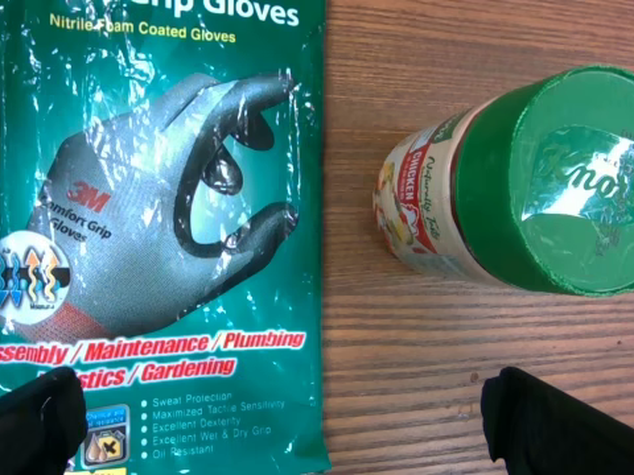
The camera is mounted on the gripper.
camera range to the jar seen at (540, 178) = 4.7 in
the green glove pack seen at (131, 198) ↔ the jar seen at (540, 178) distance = 5.2 in
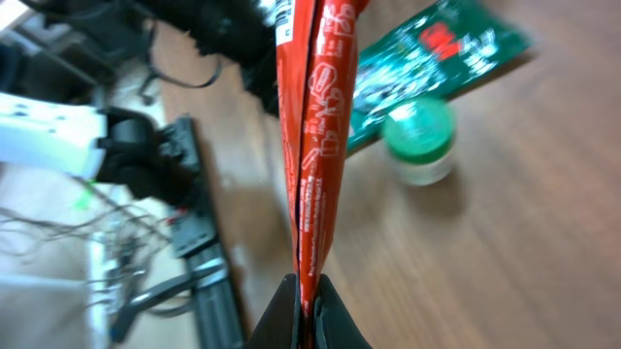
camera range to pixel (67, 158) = 11.9 in
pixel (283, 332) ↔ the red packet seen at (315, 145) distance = 1.7 in
